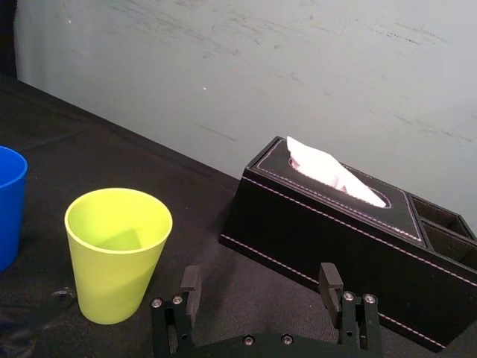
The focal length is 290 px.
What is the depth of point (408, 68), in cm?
53.3
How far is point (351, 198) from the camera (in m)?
0.287
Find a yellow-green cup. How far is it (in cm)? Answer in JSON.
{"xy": [118, 253], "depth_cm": 16.1}
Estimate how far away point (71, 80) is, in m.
0.801
